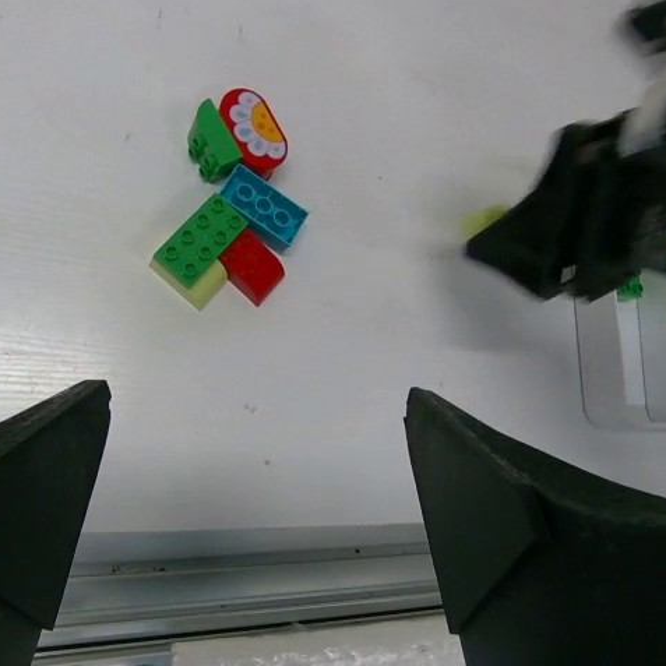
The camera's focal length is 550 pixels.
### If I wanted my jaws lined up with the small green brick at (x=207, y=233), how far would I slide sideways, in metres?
left 0.042 m

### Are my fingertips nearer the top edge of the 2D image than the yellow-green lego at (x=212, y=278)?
no

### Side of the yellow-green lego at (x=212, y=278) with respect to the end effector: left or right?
left

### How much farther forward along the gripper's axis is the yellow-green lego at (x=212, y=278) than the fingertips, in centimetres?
about 18.8 cm

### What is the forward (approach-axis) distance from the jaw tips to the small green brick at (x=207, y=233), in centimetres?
about 20.4 cm

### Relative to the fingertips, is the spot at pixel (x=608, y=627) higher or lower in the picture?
lower

